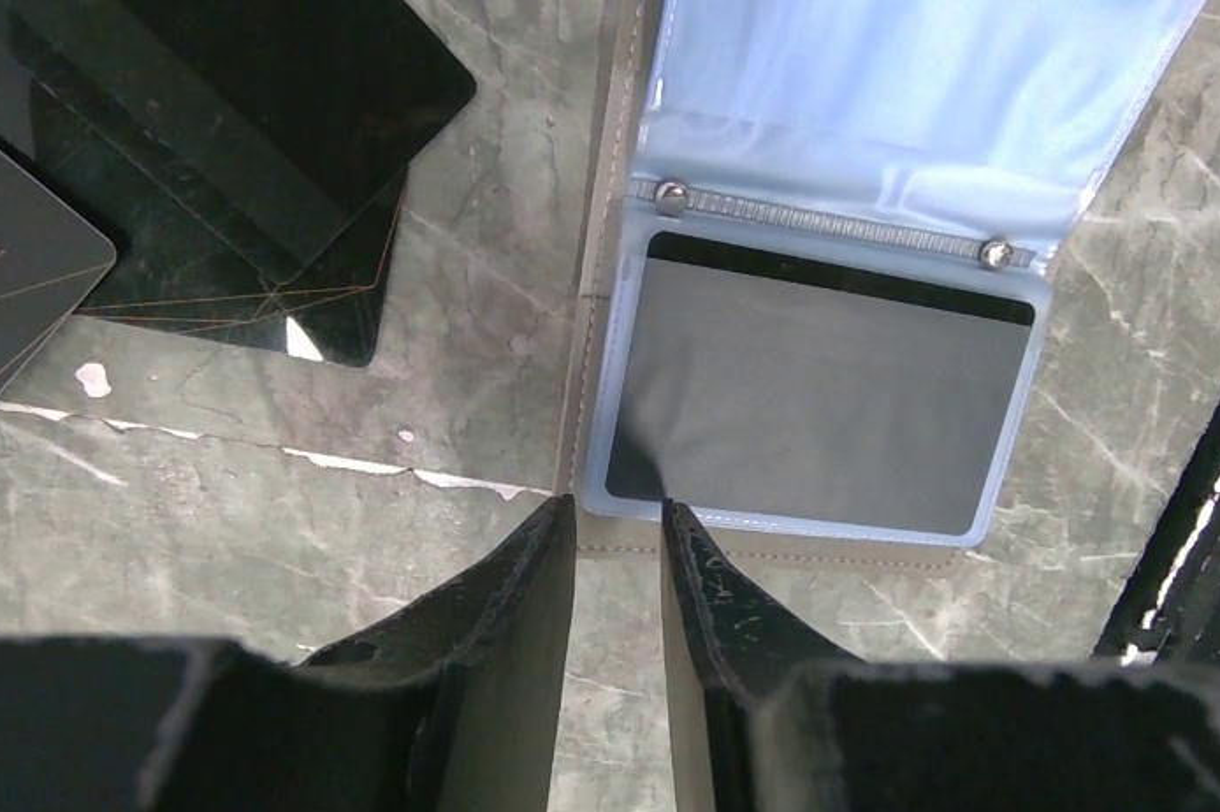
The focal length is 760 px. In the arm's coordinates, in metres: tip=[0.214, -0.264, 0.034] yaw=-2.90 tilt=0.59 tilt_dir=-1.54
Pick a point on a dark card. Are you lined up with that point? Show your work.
Dark card: at (6, 255)
Going straight down, the gripper lands at: (613, 499)
Gap right in the image ≈ -0.105 m
Gap up in the image ≈ 0.050 m
Image right, in the arm's axes = (cos(yaw), sin(yaw)) = (cos(-2.90), sin(-2.90)) = (-0.971, -0.239)
Image up, in the arm's axes = (-sin(yaw), cos(yaw)) = (0.239, -0.971)
Move = gap right × image right + gap up × image up = -0.105 × (-0.971, -0.239) + 0.050 × (0.239, -0.971) = (0.114, -0.023) m
New position = tip + move = (0.214, -0.264) + (0.114, -0.023) = (0.328, -0.287) m
Length of the move = √(0.114² + (-0.023)²) = 0.116 m
Lined up (within 0.02 m)? 0.116 ≥ 0.02, so no
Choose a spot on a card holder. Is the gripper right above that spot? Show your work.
Card holder: at (881, 139)
Going straight down, the gripper lands at: (613, 499)
Gap right in the image ≈ 0.052 m
Gap up in the image ≈ 0.071 m
Image right, in the arm's axes = (cos(yaw), sin(yaw)) = (cos(-2.90), sin(-2.90)) = (-0.971, -0.239)
Image up, in the arm's axes = (-sin(yaw), cos(yaw)) = (0.239, -0.971)
Move = gap right × image right + gap up × image up = 0.052 × (-0.971, -0.239) + 0.071 × (0.239, -0.971) = (-0.034, -0.081) m
New position = tip + move = (0.214, -0.264) + (-0.034, -0.081) = (0.180, -0.345) m
Length of the move = √((-0.034)² + (-0.081)²) = 0.088 m
Lined up (within 0.02 m)? 0.088 ≥ 0.02, so no
